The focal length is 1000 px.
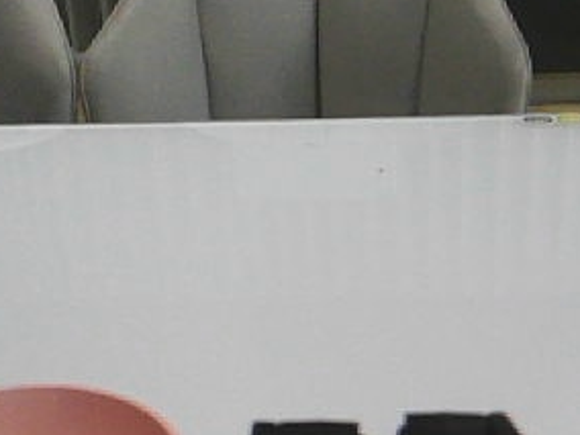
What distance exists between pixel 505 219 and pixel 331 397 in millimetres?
237

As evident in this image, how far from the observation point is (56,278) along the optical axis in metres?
0.613

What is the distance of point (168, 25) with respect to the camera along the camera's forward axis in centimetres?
111.3

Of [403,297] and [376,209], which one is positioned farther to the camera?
[376,209]

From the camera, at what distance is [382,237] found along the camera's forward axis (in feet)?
2.113

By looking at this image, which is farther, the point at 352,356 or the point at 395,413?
the point at 352,356

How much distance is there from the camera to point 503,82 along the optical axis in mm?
1013

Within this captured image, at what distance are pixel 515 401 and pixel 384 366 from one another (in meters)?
0.069

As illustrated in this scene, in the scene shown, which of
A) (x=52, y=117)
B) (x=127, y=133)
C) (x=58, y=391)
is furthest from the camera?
(x=52, y=117)

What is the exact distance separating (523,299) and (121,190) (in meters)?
0.320

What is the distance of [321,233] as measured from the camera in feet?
2.151

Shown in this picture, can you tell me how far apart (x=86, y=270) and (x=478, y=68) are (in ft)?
1.818

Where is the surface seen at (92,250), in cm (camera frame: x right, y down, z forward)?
(-12.5, 2.1, 65.0)

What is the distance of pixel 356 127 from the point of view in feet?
2.789

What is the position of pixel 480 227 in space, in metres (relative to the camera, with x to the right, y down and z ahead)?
(0.125, 0.007, 0.650)

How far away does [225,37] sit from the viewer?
1138 millimetres

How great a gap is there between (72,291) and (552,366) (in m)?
0.279

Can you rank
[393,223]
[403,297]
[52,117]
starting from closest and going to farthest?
[403,297] → [393,223] → [52,117]

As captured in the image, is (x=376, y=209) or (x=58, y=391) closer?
(x=58, y=391)

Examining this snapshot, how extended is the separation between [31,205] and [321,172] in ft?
0.687

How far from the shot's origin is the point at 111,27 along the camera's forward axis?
1089 mm

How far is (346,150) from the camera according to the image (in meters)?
0.802

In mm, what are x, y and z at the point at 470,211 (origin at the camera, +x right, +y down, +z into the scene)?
(123, -4, 675)
